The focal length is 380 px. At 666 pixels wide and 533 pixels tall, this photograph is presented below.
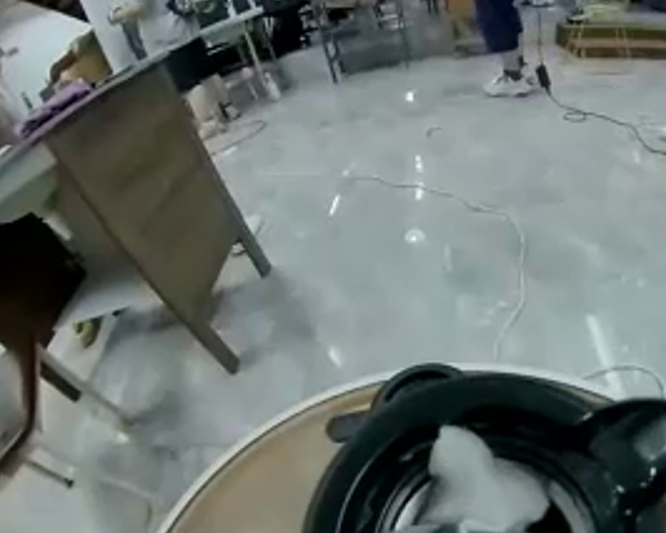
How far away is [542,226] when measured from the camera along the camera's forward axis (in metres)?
1.132

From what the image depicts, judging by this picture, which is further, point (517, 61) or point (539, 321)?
point (517, 61)

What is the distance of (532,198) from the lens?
1264 millimetres

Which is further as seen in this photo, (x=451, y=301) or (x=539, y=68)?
(x=539, y=68)

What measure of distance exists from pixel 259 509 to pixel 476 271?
93.4 cm

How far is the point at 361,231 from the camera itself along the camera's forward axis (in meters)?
1.454

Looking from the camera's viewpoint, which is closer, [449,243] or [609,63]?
[449,243]

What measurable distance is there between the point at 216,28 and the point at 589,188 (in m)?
3.382

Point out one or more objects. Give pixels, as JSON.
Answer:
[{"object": "white tea bag", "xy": [476, 484]}, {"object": "black teapot", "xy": [411, 451]}]

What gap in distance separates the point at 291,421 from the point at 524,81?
257.3 centimetres

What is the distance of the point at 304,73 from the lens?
3863mm

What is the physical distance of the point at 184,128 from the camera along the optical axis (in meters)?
1.106

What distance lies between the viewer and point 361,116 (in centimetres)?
249.8

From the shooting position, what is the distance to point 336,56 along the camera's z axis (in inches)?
139.85

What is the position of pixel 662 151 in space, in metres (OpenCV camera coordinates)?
(1.396, -0.602, 1.261)

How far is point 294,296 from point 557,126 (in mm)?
1516

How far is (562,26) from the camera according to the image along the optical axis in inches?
110.24

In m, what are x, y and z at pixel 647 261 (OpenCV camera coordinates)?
(0.905, -0.054, 0.862)
